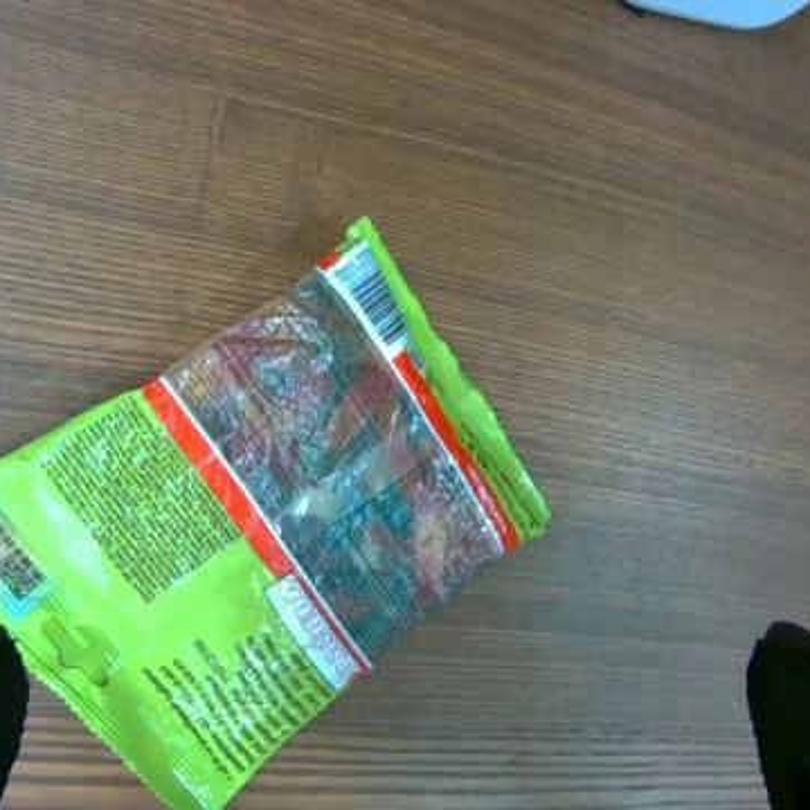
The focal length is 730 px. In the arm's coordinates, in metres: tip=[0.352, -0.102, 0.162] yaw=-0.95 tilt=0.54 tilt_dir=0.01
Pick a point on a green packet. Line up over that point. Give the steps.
Green packet: at (221, 538)
Going straight down, the gripper lands at: (232, 497)
Offset right in the image ≈ -0.003 m
Offset up in the image ≈ -0.013 m
Image right, in the arm's axes = (cos(yaw), sin(yaw)) = (cos(-0.95), sin(-0.95)) = (0.582, -0.813)
Image up, in the arm's axes = (-sin(yaw), cos(yaw)) = (0.813, 0.582)
Move = offset right × image right + offset up × image up = -0.003 × (0.582, -0.813) + (-0.013) × (0.813, 0.582) = (-0.012, -0.005) m
Target = tip + move = (0.352, -0.102) + (-0.012, -0.005) = (0.340, -0.107) m
Distance to move = √((-0.012)² + (-0.005)²) = 0.013 m
Lined up already (within 0.02 m)? 0.013 < 0.02, so yes
